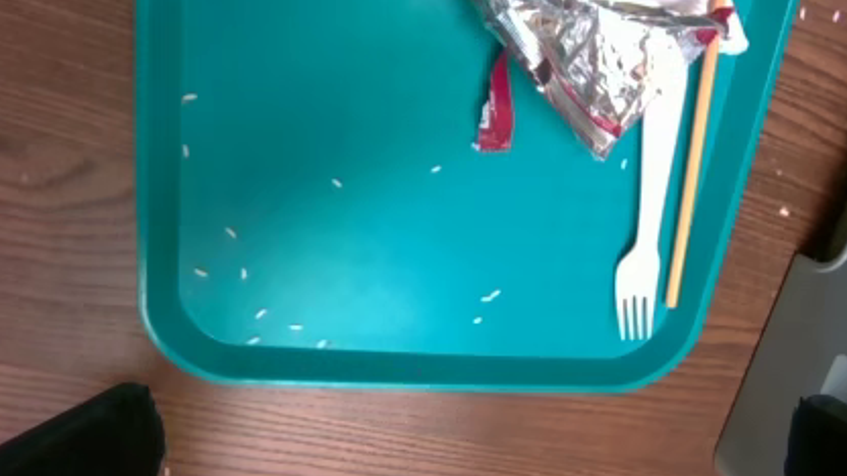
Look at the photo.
Query: Is the robot's tool lined up with the foil wrapper @ (x=599, y=43), allowing 1 inch of error? (Y/N)
Result: N
Query: Ignoring left-right and up-down, how far ahead of the fingers along the gripper's axis is the foil wrapper @ (x=599, y=43)? Reply in plain English.
Result: I'd say 8.8 inches.
